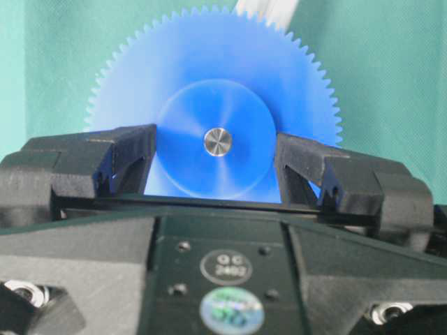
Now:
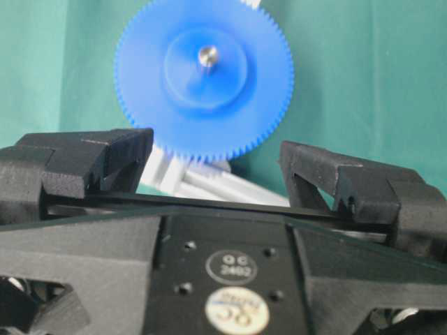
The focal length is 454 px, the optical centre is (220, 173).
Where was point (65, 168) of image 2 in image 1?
moved
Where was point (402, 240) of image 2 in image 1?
moved
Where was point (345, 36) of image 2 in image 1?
[402, 58]
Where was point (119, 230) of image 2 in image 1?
moved
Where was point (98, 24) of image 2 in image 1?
[68, 45]
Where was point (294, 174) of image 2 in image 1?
moved
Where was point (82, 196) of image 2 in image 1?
moved
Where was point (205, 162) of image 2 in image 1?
hidden
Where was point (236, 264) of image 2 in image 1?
moved
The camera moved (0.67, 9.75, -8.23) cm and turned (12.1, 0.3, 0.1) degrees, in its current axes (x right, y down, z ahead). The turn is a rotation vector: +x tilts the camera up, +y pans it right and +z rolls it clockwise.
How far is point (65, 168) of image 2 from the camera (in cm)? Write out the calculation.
Match in image 1: it moved, so can't triangulate
Depth by eye ≈ 11.8 cm
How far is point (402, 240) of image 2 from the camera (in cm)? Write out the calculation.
Match in image 1: it moved, so can't triangulate
Depth by eye ≈ 11.7 cm
